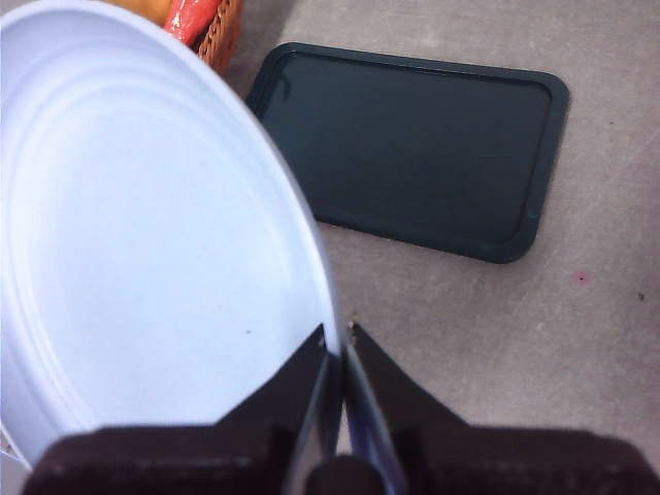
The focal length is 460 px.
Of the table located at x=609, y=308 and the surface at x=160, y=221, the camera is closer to the surface at x=160, y=221.
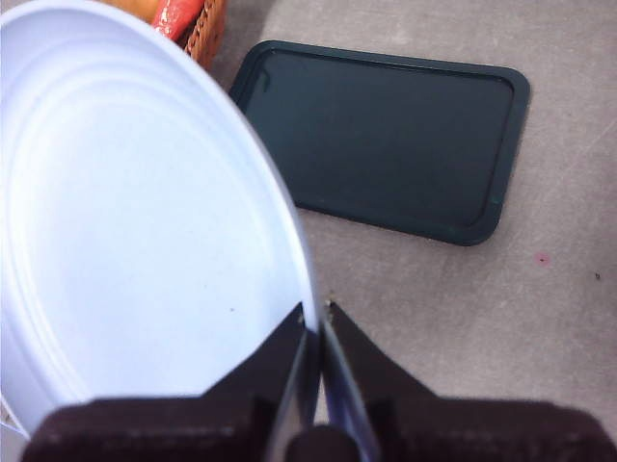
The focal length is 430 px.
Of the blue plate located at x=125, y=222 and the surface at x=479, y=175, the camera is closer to the blue plate located at x=125, y=222.
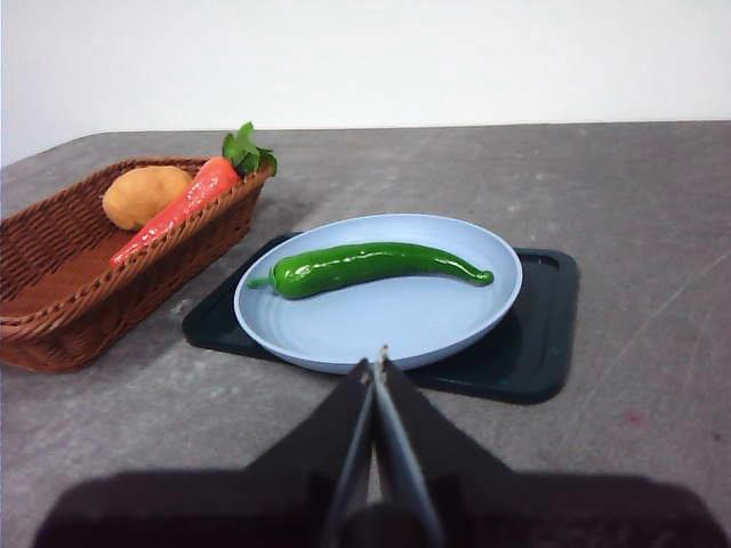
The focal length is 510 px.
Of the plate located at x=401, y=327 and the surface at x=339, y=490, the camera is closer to the surface at x=339, y=490.
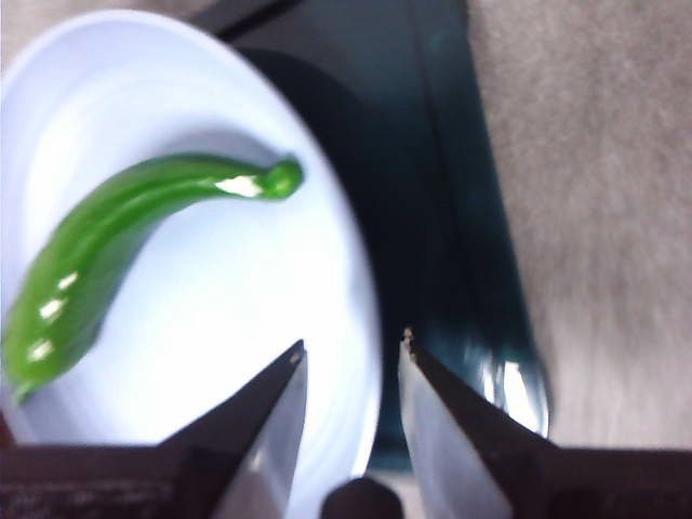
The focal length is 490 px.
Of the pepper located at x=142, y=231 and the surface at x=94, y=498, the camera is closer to the surface at x=94, y=498.
